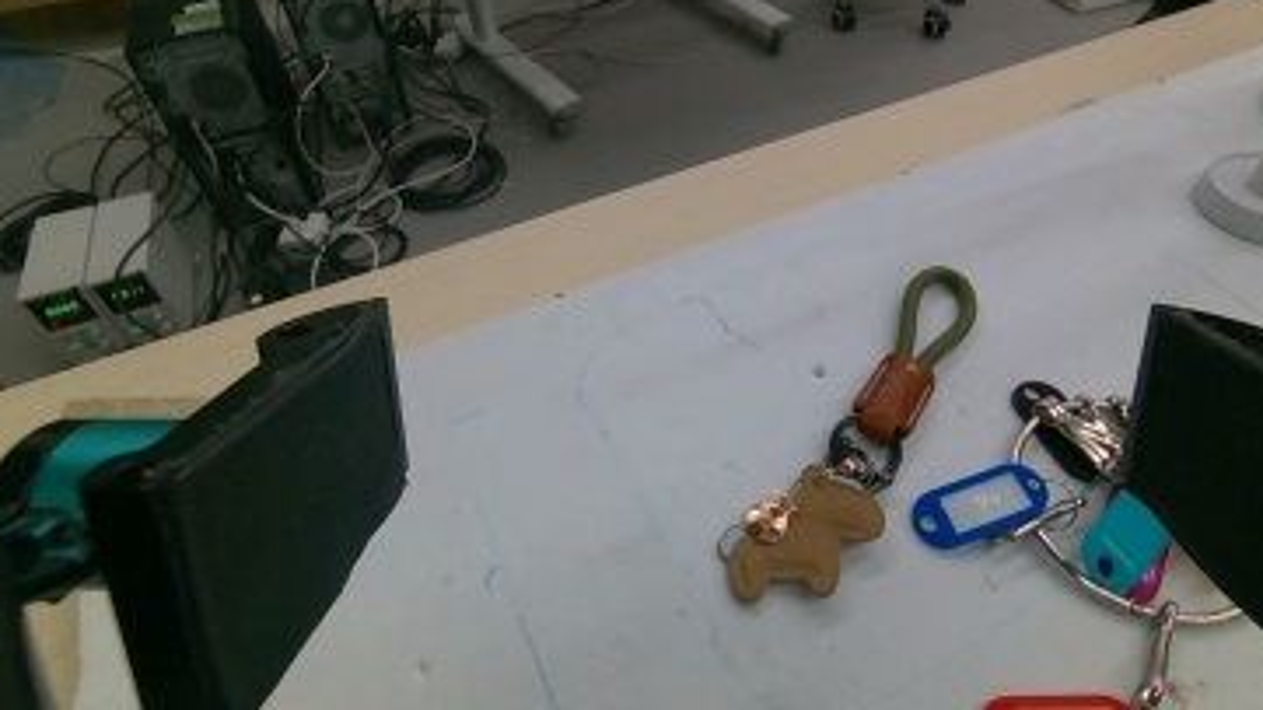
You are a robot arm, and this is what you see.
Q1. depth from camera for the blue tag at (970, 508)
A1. Around 0.265 meters.

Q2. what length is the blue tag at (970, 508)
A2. Around 0.048 meters.

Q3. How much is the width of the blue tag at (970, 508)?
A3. Around 0.021 meters.

